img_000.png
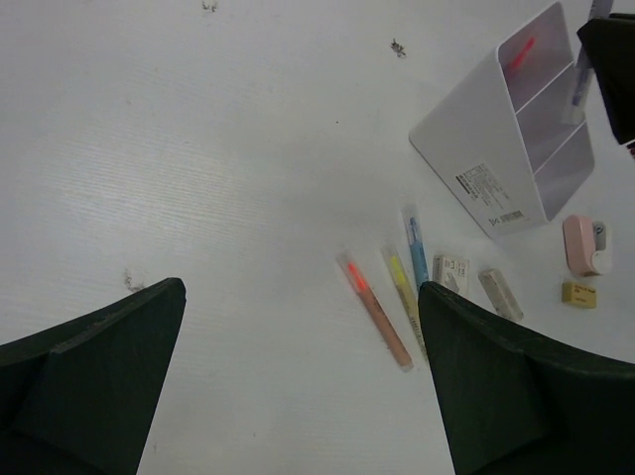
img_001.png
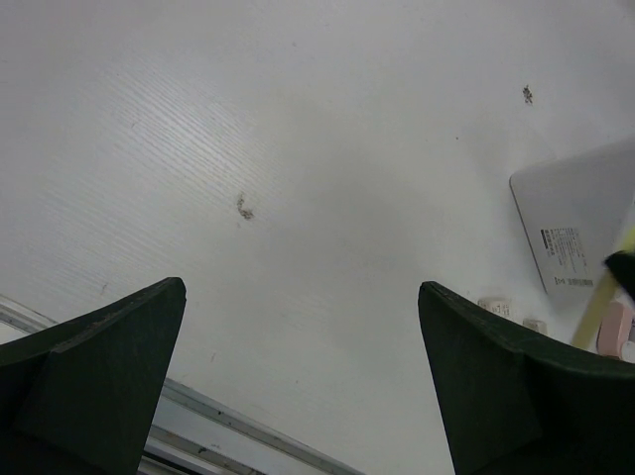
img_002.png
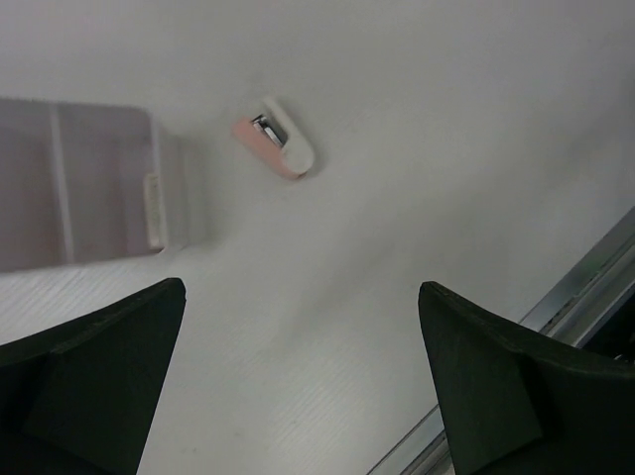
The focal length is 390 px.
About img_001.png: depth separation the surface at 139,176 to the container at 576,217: 75 millimeters
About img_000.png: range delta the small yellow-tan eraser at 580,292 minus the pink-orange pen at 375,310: 60 millimeters
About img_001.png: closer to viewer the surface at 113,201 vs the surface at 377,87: the surface at 113,201
